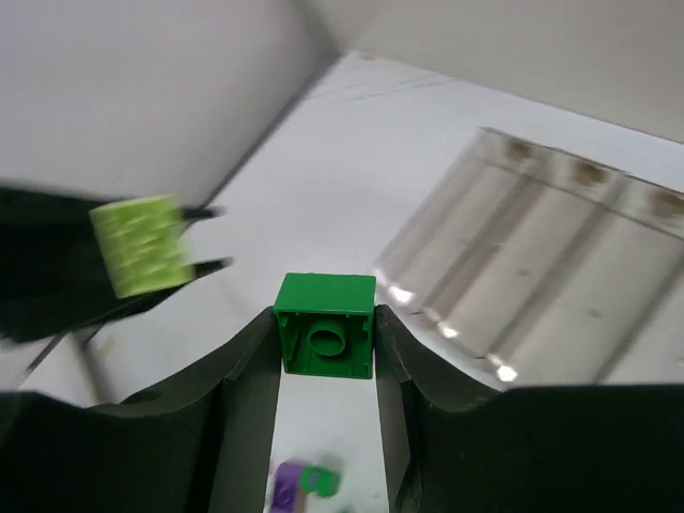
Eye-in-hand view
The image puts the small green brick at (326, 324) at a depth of 13 cm.
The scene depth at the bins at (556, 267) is 44 cm.
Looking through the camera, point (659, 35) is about 37 cm away.
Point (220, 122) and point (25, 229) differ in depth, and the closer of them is point (25, 229).
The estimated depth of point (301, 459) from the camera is 47 cm.
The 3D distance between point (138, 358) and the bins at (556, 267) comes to 60 cm.
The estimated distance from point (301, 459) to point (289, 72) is 70 cm.
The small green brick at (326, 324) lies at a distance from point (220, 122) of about 75 cm.
